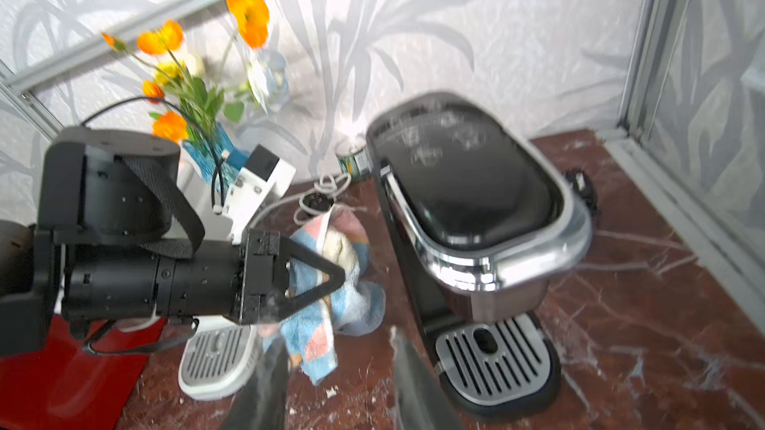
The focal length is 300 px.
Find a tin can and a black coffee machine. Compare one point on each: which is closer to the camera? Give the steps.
Tin can: at (352, 154), depth ≈ 60.0 cm
Black coffee machine: at (488, 220), depth ≈ 17.1 cm
Compare the depths: 17.1 < 60.0
Closer: black coffee machine
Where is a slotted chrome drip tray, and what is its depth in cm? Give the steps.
Location: (494, 363)
Edge pixels: (446, 374), (546, 347)
Span in pixels = sqrt((546 - 446)^2 + (374 - 347)^2) = 104 px
Actual span ≈ 10.2 cm
Distance from the camera = focal length * actual span / span in pixels = 300 * 10.2 / 104 = 29.4 cm
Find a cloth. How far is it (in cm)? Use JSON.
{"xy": [349, 313], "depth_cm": 27.2}
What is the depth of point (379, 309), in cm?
31.3
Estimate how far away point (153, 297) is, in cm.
21.5
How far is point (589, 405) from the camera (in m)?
0.274
